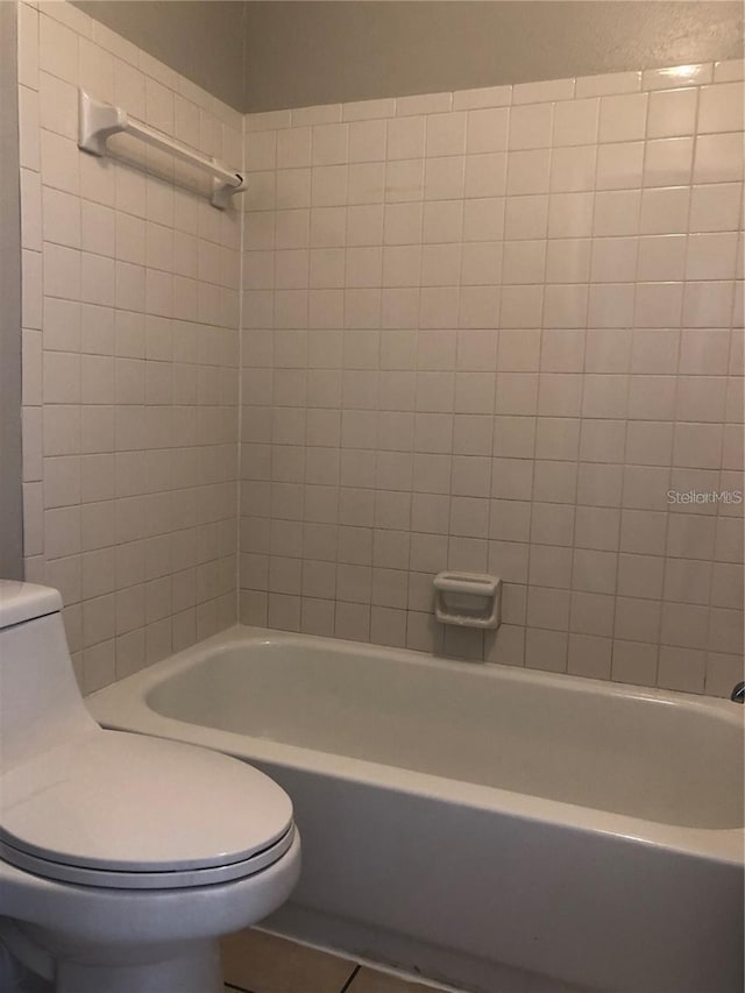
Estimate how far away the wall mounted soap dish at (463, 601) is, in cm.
219.5
